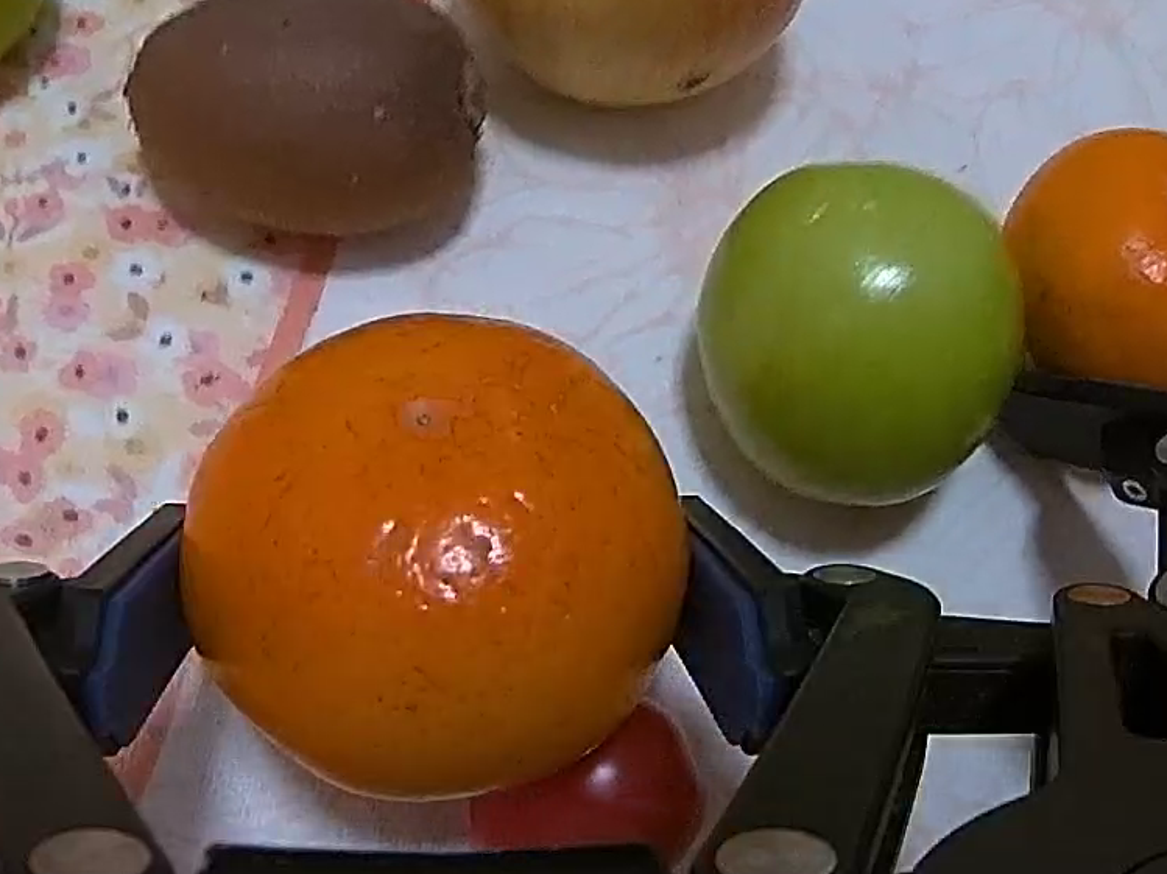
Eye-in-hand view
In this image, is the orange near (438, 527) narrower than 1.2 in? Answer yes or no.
no
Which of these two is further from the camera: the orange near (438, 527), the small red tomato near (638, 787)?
the small red tomato
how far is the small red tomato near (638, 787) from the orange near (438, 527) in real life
5.8 cm
